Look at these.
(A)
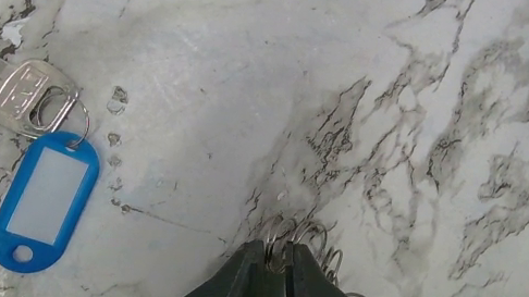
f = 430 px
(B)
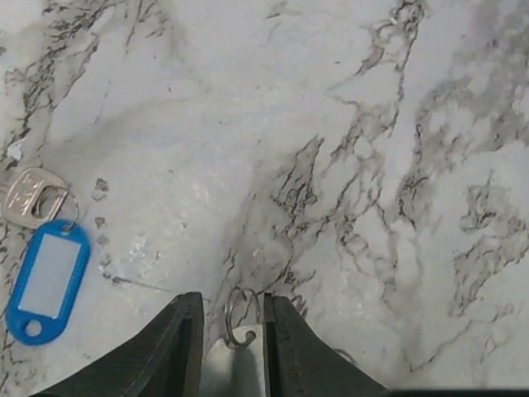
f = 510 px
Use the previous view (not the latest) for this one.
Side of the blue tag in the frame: left.
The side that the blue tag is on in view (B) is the left.
